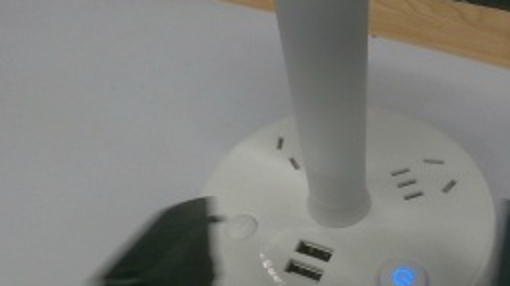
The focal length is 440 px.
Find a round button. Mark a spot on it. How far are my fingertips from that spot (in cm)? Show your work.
Where the fingertips would meet: pixel (345, 231), depth ≈ 11.2 cm
Round button: pixel (405, 281), depth ≈ 14.3 cm
Forward = object depth - fingertip depth = 14.3 - 11.2 = 3.1 cm
Right of the fingertips ≈ 2.2 cm
Down from the fingertips ≈ 1.8 cm
Straight-line distance = √(forward² + right² + down²) = √(3.1² + 2.2² + 1.8²) = 4.2 cm
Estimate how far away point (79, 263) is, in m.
0.20
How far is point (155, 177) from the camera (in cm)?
22.7
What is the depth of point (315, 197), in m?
0.15
